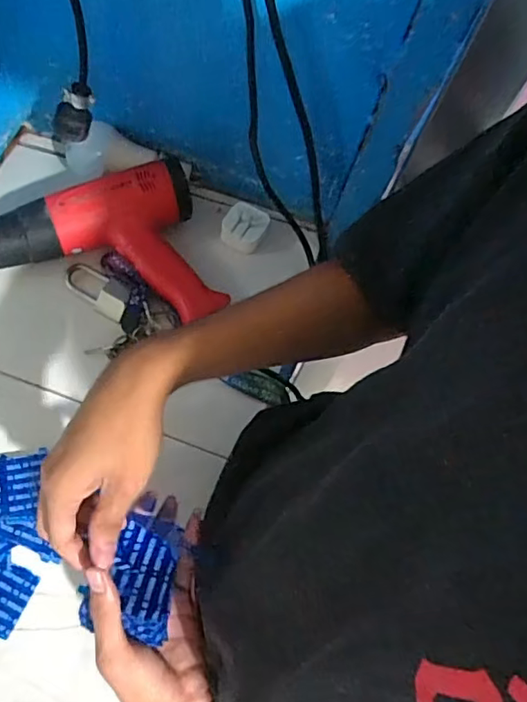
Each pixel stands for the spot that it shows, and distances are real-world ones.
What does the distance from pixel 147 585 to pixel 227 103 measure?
465 mm

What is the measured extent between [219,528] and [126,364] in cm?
14.2

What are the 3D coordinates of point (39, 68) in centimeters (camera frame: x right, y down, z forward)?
(-24.7, -30.8, 57.6)

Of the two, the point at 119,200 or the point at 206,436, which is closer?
the point at 119,200

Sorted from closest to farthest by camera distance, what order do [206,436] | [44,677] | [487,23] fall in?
1. [487,23]
2. [44,677]
3. [206,436]

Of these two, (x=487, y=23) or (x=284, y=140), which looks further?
(x=284, y=140)

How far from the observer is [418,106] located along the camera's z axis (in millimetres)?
478

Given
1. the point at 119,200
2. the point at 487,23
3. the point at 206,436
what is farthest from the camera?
the point at 206,436

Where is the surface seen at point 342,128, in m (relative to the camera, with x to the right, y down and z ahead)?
(0.069, -0.213, 0.548)

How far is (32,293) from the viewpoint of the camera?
566 mm

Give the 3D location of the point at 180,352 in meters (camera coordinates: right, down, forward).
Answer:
(-0.055, 0.000, 0.348)

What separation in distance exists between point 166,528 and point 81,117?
40.6 cm

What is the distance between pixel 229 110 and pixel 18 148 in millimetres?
277

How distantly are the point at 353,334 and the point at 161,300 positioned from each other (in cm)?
22.2

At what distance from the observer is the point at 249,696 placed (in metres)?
0.323

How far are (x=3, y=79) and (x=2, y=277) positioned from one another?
0.717 feet

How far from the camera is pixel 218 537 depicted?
391mm

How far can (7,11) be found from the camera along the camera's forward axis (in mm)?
530

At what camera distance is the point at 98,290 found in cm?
57.7

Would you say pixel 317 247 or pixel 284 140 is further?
pixel 317 247

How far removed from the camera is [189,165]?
636 millimetres

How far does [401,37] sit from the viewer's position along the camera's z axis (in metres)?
0.453

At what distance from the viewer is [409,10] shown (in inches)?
17.31
